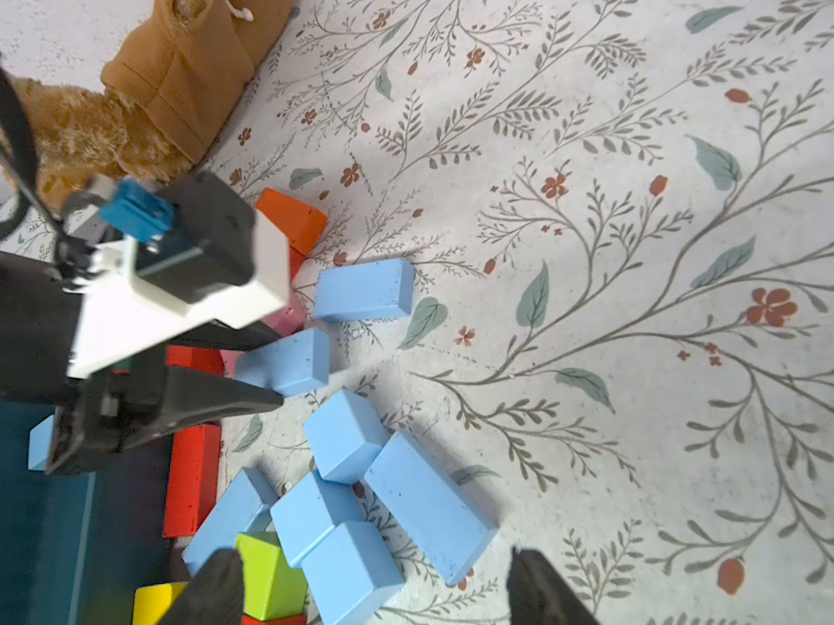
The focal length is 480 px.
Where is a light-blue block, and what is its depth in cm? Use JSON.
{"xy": [436, 513], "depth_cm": 21.6}
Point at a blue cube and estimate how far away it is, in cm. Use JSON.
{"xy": [317, 503], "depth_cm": 23.1}
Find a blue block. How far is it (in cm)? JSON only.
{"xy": [355, 578], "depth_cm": 20.9}
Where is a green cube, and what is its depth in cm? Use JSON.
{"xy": [274, 585], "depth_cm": 23.1}
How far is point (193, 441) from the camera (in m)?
0.307
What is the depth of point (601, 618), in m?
0.184
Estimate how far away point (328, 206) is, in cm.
34.2
